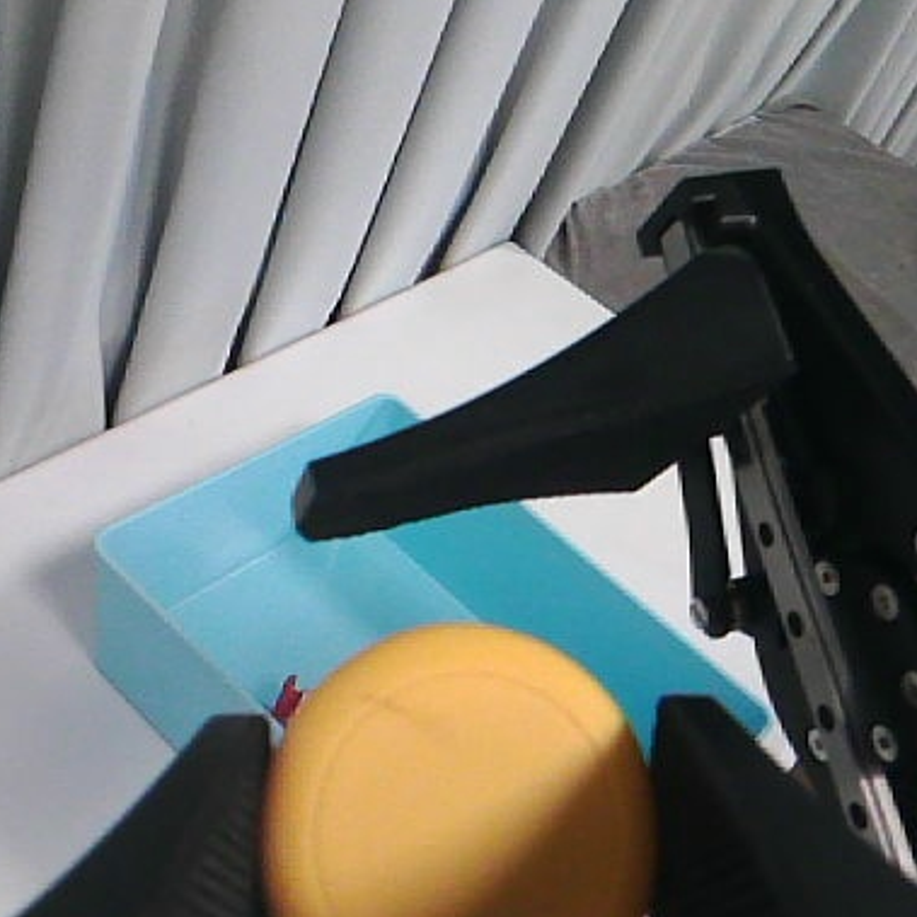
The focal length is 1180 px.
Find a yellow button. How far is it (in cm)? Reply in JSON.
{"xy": [458, 831], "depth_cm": 10.6}
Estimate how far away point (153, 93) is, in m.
0.651
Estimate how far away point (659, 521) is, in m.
0.936
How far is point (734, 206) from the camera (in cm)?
19.9
